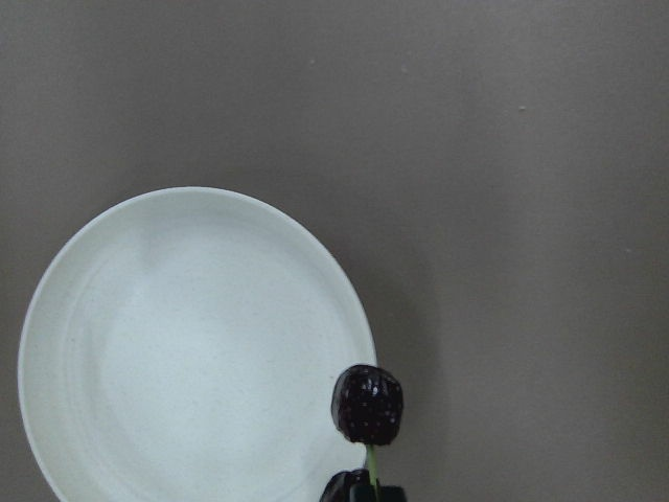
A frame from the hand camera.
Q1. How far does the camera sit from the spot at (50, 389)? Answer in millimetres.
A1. From where the picture was taken, the spot at (50, 389) is about 280 millimetres away.

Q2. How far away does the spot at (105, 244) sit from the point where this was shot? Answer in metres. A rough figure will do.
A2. The z-distance from the camera to the spot at (105, 244) is 0.28 metres.

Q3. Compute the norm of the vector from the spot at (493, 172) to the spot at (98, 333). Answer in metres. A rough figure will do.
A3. The straight-line distance between the spot at (493, 172) and the spot at (98, 333) is 0.25 metres.

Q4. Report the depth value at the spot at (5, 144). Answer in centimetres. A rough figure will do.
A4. From the viewpoint of this photo, the spot at (5, 144) is 31 centimetres away.

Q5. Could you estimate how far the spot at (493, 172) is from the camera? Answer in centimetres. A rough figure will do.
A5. Seen from the camera, the spot at (493, 172) lies at a depth of 26 centimetres.

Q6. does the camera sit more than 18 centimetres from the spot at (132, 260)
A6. yes

